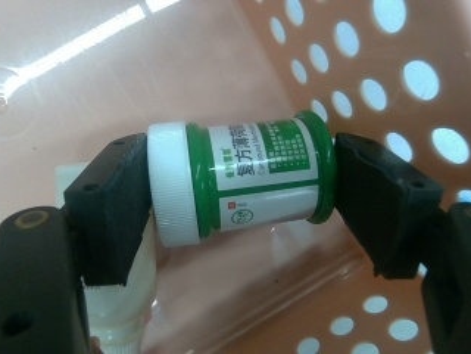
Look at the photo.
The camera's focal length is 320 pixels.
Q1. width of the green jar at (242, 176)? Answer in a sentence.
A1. A gripper closing on the green jar at (242, 176) needs an opening of about 3.0 centimeters.

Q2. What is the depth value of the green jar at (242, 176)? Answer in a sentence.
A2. Measured from the camera, the green jar at (242, 176) is 8.5 centimeters away.

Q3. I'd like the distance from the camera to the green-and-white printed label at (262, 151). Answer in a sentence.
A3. From the viewpoint of this photo, the green-and-white printed label at (262, 151) is 8.7 centimeters away.

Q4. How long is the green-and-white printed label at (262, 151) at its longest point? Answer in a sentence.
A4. The object referred to as the green-and-white printed label at (262, 151) is roughly 2.7 centimeters long.

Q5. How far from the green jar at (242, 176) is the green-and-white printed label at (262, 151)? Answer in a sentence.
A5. The segment joining the green-and-white printed label at (262, 151) and the green jar at (242, 176) has a length of 0.9 centimeters.

